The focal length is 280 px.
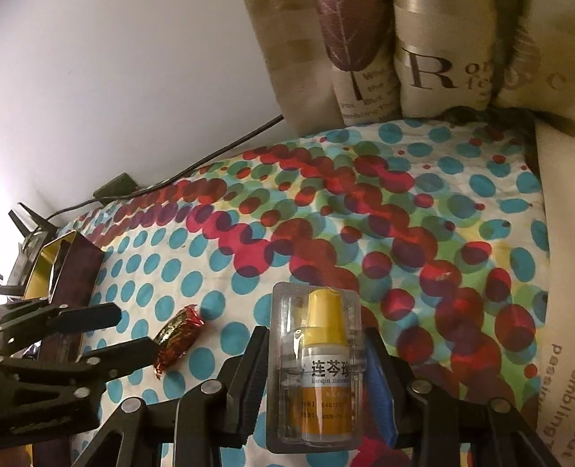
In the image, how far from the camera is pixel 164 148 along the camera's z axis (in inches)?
12.69

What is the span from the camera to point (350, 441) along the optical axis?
0.091 meters

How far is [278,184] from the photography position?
0.256m

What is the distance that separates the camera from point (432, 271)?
6.12 inches

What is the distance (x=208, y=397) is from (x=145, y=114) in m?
0.325

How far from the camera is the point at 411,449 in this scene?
101 mm

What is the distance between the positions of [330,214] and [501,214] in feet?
0.433

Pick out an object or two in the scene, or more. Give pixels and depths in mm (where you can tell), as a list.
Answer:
- candy (179, 339): 180 mm
- clear blister pack (316, 368)

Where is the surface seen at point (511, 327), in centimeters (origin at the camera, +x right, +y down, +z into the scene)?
(13.2, 5.3, 11.7)

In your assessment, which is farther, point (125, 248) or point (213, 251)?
point (125, 248)

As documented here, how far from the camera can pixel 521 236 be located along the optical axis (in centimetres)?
13.7

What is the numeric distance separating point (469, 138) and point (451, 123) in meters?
0.026

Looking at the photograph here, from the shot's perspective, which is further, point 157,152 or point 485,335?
point 157,152

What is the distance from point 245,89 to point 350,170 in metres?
0.141

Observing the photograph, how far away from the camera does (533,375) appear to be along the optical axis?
94 millimetres

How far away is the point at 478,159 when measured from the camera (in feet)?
0.644

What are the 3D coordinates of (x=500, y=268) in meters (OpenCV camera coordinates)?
(0.131, 0.018, 0.133)

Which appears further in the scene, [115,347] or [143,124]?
[143,124]
